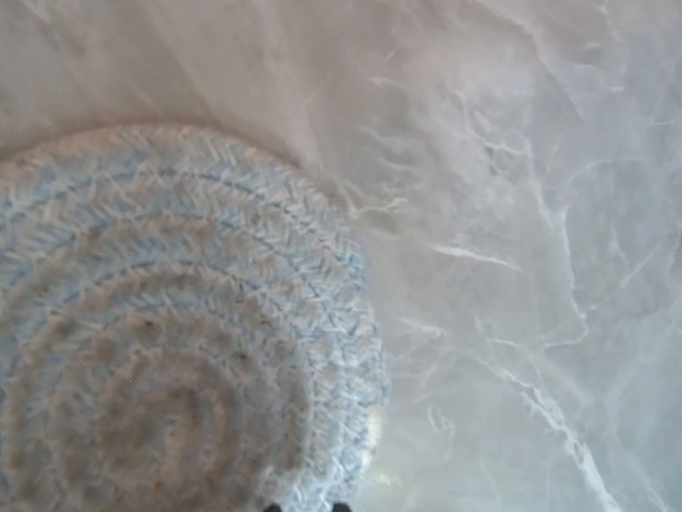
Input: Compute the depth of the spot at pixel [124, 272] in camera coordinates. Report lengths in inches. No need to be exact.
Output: ~3 inches
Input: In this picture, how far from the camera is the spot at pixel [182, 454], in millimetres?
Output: ~93 millimetres
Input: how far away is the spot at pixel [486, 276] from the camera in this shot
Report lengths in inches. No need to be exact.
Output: ~5 inches
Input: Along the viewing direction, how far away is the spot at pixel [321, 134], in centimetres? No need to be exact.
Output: ~11 centimetres
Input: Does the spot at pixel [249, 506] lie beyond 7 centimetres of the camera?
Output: Yep
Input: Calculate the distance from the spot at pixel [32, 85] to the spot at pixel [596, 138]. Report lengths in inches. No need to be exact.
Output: ~6 inches
